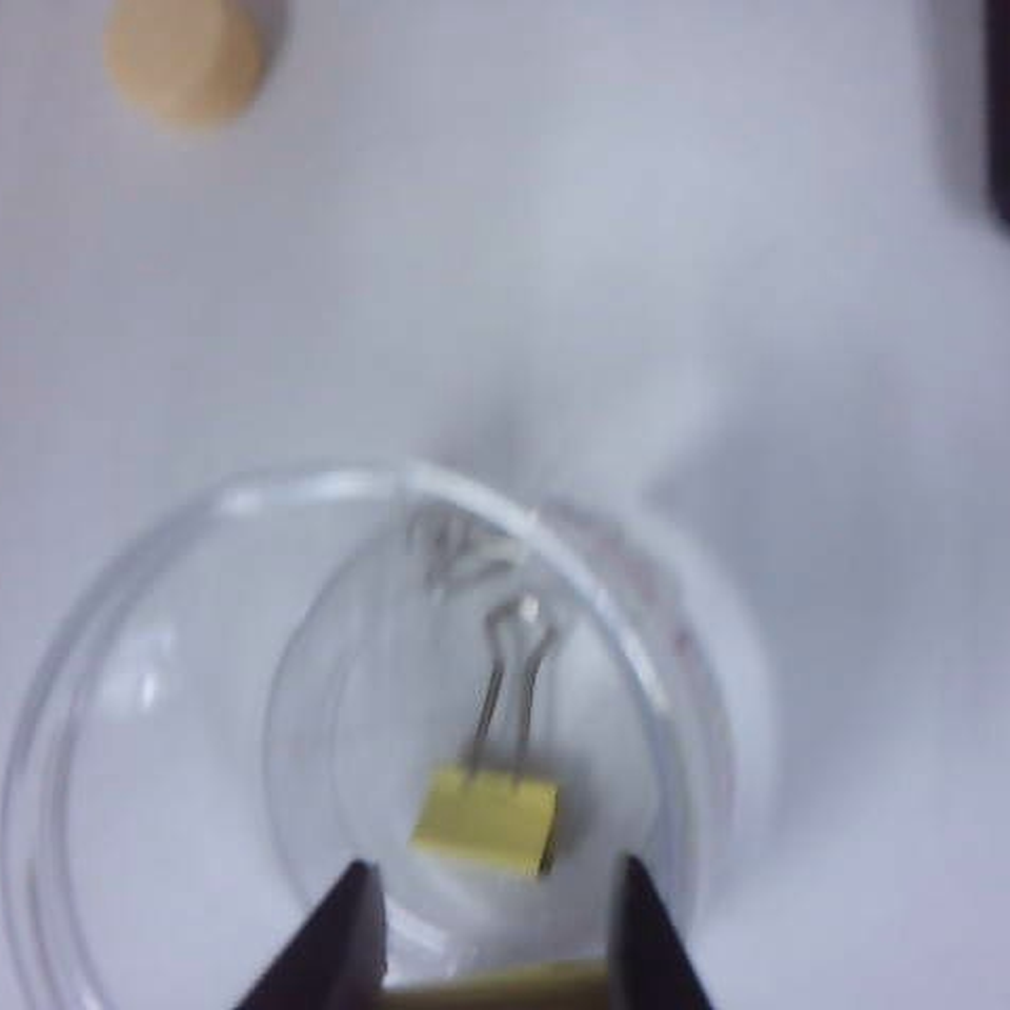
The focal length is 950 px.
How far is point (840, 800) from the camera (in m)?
0.171
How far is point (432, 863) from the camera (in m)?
0.189
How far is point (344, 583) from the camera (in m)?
0.198
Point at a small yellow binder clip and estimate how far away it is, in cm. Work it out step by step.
Location: (493, 819)
Opposite edges: (475, 862), (555, 629)
Span in pixels = sqrt((555 - 475)^2 + (862 - 629)^2) = 246 px
Physical span: about 4.5 cm
Distance = focal length * physical span / span in pixels = 950 * 4.5 / 246 = 17.4 cm
